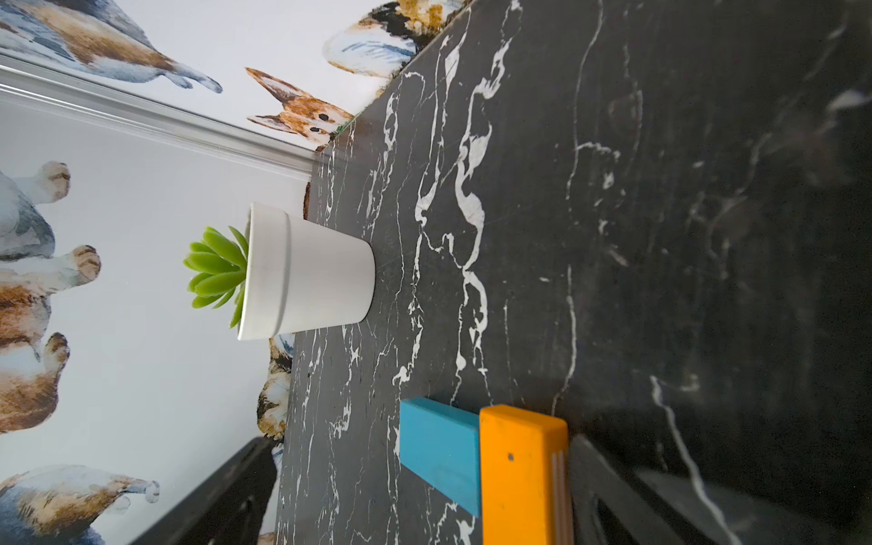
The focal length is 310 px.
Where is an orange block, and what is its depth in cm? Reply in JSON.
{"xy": [525, 439], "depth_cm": 8.9}
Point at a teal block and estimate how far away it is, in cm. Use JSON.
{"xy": [437, 428], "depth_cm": 12.5}
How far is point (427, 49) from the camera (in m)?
0.20
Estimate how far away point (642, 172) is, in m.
0.08
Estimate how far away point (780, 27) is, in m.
0.07
